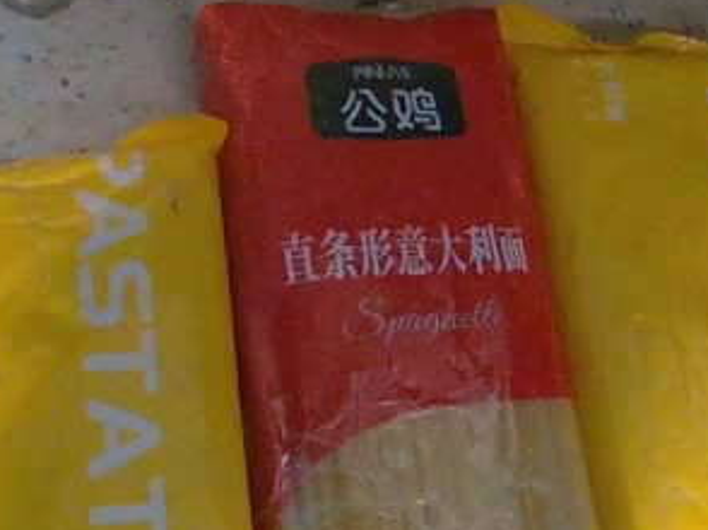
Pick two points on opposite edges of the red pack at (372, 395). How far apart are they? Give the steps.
Physical size ≈ 7.7 cm
Edge pixels: (244, 411), (566, 372)
Apparent size = √((566 - 244)² + (411 - 372)²) = 324 px
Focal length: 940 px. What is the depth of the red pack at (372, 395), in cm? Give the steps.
Depth = focal length × physical size / apparent size = 940 × 7.7 / 324 = 22.3 cm
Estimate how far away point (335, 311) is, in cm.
20.8
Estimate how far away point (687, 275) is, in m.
0.23
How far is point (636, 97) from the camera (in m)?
0.25
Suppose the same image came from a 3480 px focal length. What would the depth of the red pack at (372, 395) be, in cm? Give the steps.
Depth = focal length × physical size / apparent size = 3480 × 7.7 / 324 = 82.7 cm
